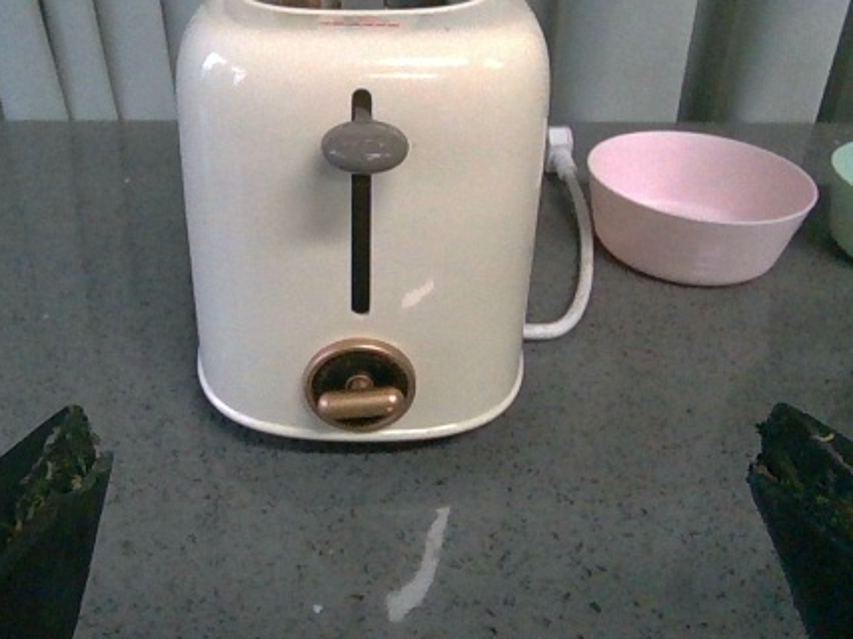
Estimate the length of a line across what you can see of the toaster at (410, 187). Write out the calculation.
True size ≈ 11.7 cm
Opposite edges: (184, 187), (540, 187)
Size in the image = 540 - 184 = 356 px
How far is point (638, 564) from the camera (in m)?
0.261
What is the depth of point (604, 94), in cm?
61.2
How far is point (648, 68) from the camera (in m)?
0.600
